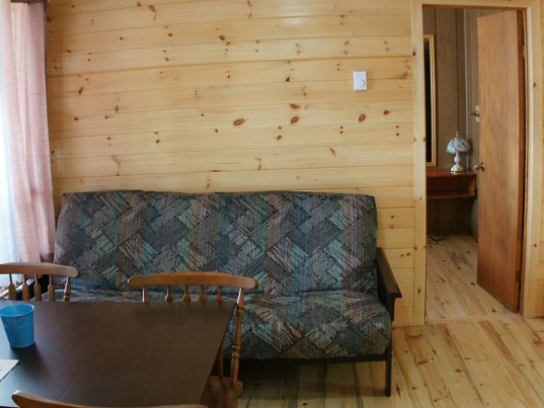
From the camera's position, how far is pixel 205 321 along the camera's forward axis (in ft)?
6.74

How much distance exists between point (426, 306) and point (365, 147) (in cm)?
126

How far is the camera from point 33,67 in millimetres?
3098

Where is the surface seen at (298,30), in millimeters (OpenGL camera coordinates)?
(156, 1016, -3151)

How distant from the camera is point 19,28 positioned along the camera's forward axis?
303cm

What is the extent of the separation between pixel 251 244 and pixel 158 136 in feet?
2.99

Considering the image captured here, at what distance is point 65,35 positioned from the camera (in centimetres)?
337

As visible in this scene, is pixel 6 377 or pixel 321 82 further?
pixel 321 82

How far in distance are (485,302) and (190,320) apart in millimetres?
2441

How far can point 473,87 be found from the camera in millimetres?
4843

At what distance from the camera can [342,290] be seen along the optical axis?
2979 mm

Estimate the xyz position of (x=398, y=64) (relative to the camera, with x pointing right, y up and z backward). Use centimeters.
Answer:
(75, 83, -314)

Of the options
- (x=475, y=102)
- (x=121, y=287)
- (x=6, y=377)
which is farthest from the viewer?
(x=475, y=102)

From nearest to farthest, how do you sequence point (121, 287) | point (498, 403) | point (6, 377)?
point (6, 377) → point (498, 403) → point (121, 287)

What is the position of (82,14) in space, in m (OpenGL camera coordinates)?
(-1.13, 1.14, -3.34)

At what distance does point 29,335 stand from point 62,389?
0.35 metres

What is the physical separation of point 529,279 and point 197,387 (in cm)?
252

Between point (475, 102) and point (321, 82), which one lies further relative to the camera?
point (475, 102)

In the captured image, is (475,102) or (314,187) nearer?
(314,187)

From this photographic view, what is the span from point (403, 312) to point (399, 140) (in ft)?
3.62

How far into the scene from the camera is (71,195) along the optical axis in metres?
3.35

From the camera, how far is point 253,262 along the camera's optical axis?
10.1 feet

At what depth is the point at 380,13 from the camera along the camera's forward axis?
3103 mm
